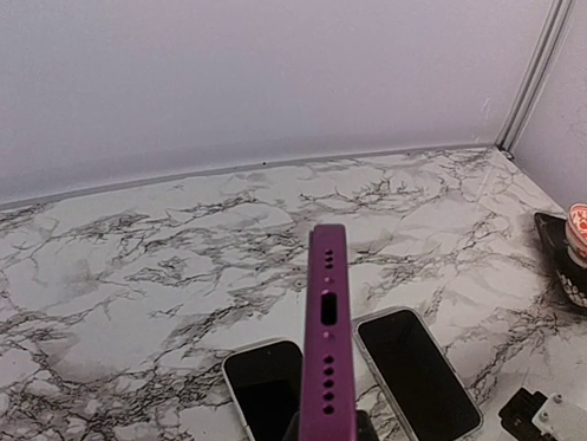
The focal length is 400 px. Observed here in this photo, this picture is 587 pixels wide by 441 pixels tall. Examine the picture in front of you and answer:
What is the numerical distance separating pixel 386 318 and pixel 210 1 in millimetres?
416

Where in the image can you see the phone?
(327, 342)

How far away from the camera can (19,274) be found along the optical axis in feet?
1.255

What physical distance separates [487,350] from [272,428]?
0.245m

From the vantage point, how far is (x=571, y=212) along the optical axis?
0.489 meters

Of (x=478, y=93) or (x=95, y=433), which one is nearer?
(x=95, y=433)

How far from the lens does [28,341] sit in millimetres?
328

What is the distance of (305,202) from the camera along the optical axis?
20.96 inches

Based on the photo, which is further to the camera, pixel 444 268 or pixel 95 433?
pixel 444 268

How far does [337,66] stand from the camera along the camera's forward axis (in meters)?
0.550

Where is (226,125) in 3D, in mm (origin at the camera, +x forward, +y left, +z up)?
(552, 97, 134)

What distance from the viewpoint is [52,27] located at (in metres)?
0.375

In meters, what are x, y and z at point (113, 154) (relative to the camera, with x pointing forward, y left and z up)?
(0.514, 0.251, 0.091)

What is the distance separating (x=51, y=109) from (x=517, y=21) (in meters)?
0.771

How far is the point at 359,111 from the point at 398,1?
187 mm

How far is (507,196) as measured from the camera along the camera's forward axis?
0.613 metres

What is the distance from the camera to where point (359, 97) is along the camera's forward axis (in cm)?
59.8

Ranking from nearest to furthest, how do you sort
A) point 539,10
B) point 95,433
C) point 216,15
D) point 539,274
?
point 95,433, point 216,15, point 539,274, point 539,10
